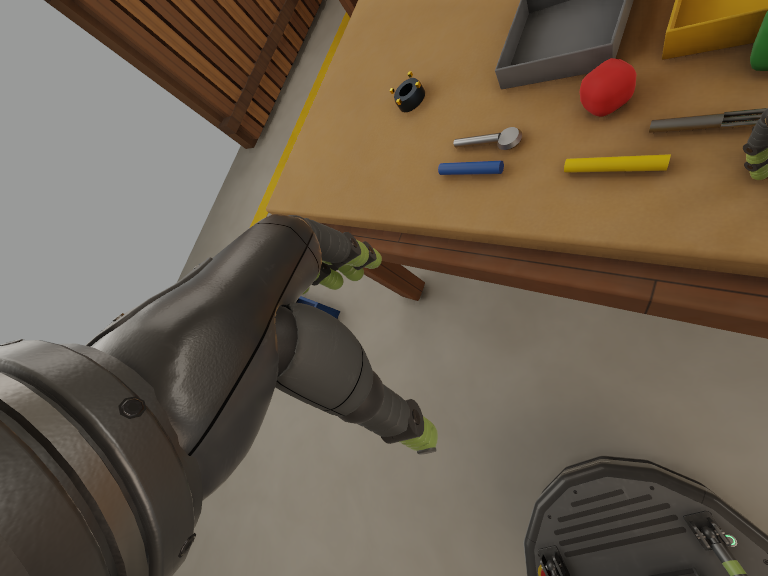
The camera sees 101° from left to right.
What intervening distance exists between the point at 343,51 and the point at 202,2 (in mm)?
2407

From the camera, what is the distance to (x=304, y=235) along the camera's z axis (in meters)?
0.128

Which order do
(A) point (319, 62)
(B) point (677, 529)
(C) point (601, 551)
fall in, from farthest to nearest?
(A) point (319, 62)
(C) point (601, 551)
(B) point (677, 529)

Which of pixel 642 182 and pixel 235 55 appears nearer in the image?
pixel 642 182

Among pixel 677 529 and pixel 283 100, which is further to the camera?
pixel 283 100

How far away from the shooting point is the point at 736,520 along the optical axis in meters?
0.638

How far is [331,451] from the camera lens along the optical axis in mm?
1510

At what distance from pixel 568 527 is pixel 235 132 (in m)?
3.338

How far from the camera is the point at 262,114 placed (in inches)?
116.64

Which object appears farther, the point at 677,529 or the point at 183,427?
the point at 677,529

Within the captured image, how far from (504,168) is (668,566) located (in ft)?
2.949

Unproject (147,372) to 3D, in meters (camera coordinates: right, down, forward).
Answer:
(-0.048, 0.017, 0.064)

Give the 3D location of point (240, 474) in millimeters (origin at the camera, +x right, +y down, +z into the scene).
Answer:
(-821, 1067, 1797)

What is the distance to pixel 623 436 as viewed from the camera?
37.59 inches

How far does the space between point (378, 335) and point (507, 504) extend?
0.837 metres

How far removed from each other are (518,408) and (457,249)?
80.5 cm

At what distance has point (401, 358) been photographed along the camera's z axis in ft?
4.785

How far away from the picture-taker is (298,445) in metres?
1.632

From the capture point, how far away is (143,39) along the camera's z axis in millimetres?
2229

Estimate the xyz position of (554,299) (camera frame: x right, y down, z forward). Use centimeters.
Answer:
(64.0, 4.3, 117.9)

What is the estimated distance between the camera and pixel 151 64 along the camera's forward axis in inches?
93.97

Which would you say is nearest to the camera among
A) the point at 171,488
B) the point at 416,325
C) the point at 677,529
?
the point at 171,488

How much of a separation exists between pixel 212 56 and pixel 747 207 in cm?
337.5
